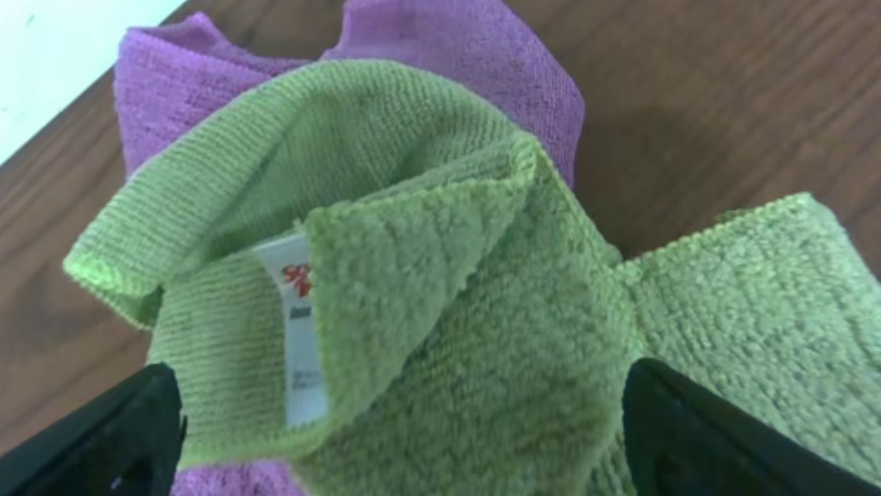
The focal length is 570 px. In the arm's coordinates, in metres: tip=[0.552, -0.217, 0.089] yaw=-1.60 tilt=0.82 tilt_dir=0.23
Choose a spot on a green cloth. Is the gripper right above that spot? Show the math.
Green cloth: at (491, 317)
Spot straight below the gripper: (407, 407)
Offset right in the picture: about 0.017 m
Offset up in the picture: about 0.016 m
Picture right, in the arm's axes = (cos(yaw), sin(yaw)) = (cos(-1.60), sin(-1.60)) = (-0.029, -1.000)
Picture up, in the arm's axes = (-sin(yaw), cos(yaw)) = (1.000, -0.029)
Move = offset right * picture right + offset up * picture up = 0.017 * (-0.029, -1.000) + 0.016 * (1.000, -0.029) = (0.016, -0.017) m
Target = tip + move = (0.552, -0.217) + (0.016, -0.017) = (0.568, -0.234) m
Distance to move = sqrt(0.016^2 + (-0.017)^2) = 0.023 m
Lined up (within 0.02 m)? 0.023 >= 0.02, so no
